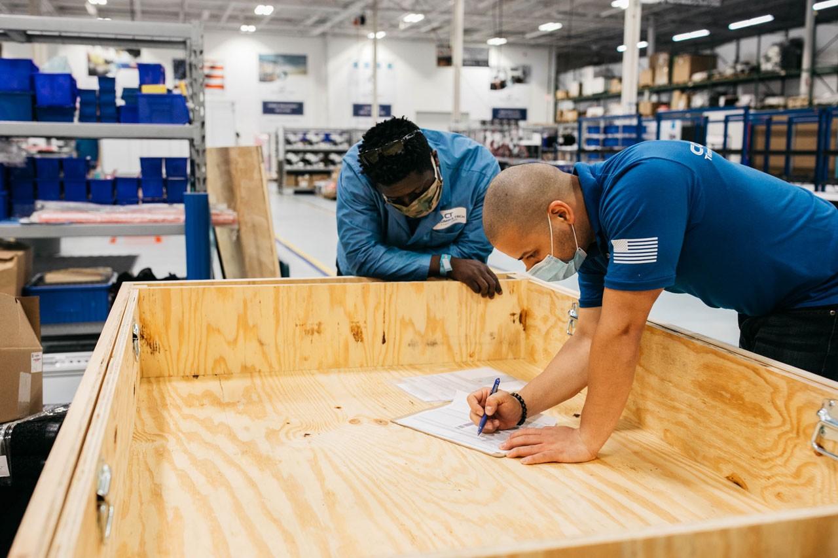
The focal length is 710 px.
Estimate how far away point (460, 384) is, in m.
2.070
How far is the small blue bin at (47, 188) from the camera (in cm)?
443.4
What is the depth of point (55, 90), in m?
4.062
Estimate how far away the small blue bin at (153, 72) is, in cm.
423.8
